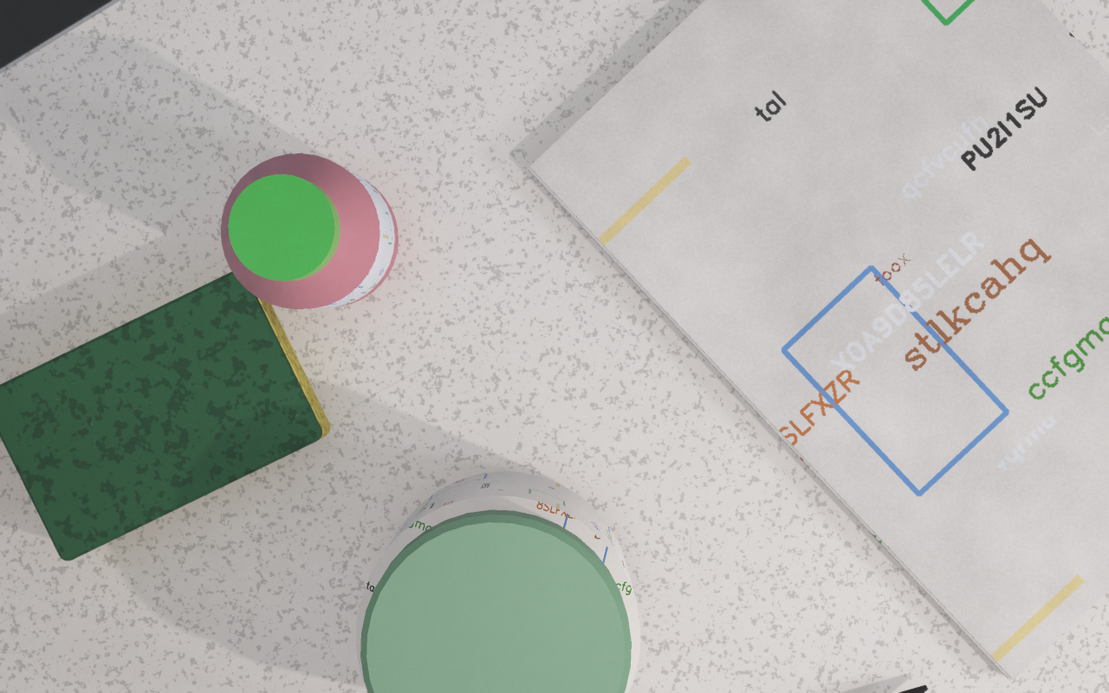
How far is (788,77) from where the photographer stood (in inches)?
22.90

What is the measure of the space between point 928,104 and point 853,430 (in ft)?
0.37

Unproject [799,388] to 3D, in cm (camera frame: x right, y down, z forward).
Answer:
(8.2, 1.4, 58.5)

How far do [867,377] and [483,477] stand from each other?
0.13 meters

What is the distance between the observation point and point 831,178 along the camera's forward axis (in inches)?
22.94

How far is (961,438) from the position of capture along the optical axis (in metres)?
0.58

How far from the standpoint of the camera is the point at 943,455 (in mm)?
586

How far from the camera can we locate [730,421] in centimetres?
59.5

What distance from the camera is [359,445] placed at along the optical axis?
1.953ft

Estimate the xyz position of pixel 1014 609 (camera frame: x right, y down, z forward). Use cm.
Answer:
(15.6, 8.9, 58.7)

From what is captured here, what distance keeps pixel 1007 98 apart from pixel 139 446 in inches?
12.22

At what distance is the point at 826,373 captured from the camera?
23.02 inches

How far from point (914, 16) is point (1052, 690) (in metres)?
0.23

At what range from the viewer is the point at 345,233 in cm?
50.6

